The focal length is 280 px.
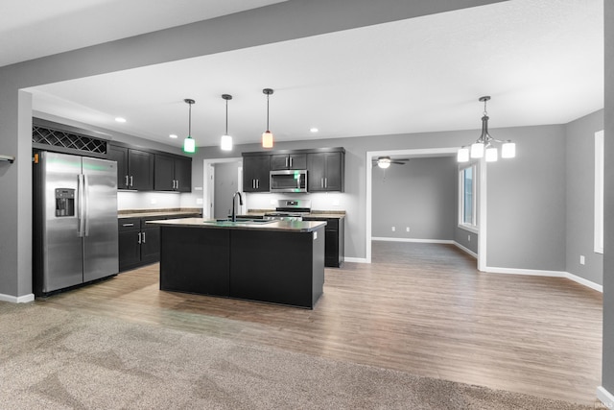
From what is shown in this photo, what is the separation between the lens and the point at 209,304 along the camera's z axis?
3.23 metres

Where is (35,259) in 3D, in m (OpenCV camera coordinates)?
(-3.23, 0.65, 3.39)

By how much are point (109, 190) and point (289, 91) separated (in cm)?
303

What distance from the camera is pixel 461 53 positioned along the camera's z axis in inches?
94.2

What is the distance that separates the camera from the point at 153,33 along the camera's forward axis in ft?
8.39

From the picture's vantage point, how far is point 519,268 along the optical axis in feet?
15.7

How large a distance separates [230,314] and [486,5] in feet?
10.8

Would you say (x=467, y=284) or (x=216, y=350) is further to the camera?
(x=467, y=284)

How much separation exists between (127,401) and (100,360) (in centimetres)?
63

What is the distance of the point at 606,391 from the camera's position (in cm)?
166

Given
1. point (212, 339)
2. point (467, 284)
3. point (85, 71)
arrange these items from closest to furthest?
1. point (212, 339)
2. point (85, 71)
3. point (467, 284)

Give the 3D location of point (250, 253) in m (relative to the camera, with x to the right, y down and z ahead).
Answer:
(-0.65, 0.57, 3.32)

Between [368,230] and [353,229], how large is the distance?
0.98 feet

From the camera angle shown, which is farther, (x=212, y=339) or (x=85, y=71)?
(x=85, y=71)

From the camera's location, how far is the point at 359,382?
6.12 ft

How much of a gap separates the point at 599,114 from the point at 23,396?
6.52 metres

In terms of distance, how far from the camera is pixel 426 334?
2570 millimetres

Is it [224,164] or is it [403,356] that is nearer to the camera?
[403,356]

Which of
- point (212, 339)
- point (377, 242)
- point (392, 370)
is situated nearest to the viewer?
point (392, 370)

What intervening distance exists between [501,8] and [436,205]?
6.94 metres

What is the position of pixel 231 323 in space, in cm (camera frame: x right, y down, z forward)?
(-73, 114, 275)

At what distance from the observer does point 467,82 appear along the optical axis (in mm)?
2965

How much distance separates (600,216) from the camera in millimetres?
3895
